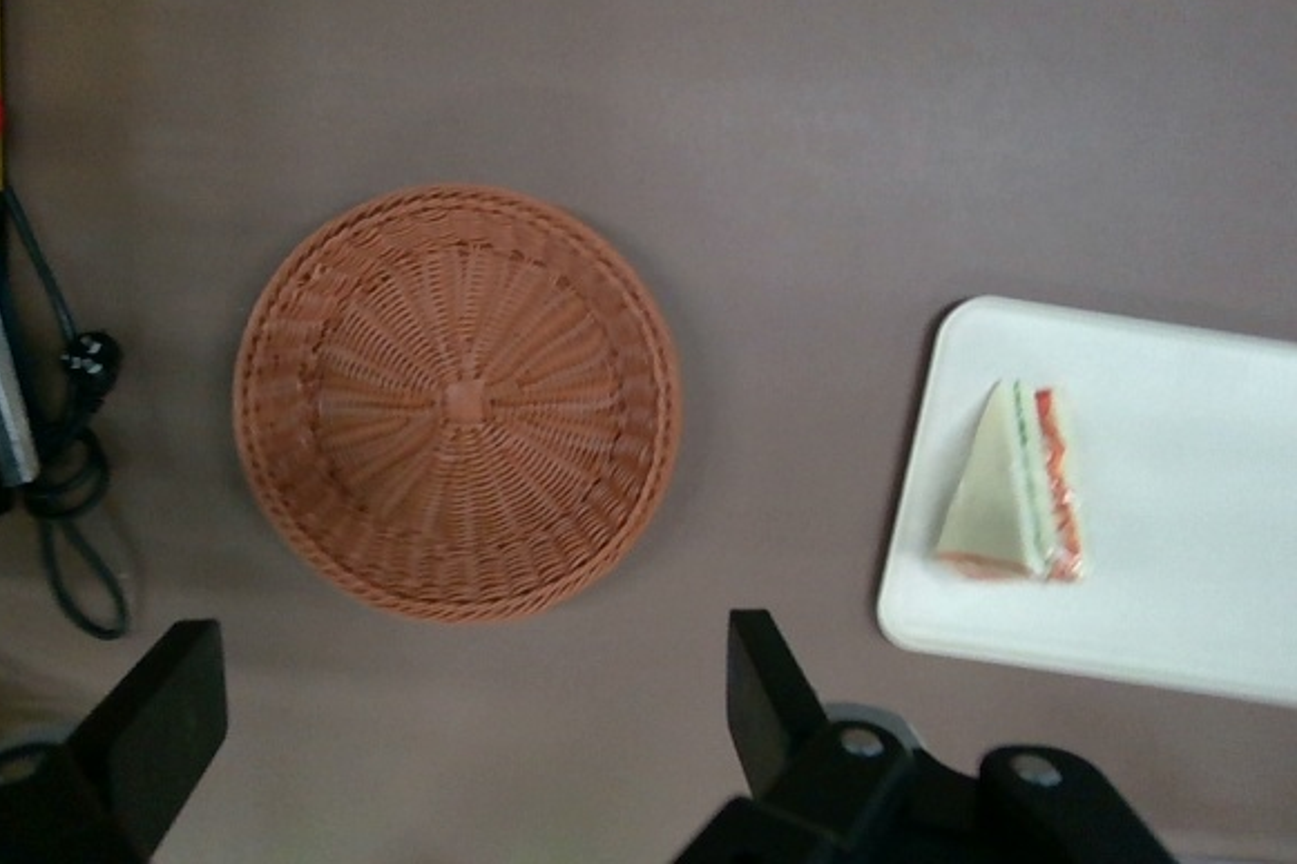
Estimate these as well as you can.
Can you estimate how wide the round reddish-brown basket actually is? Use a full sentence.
The width across the round reddish-brown basket works out to 29.1 cm.

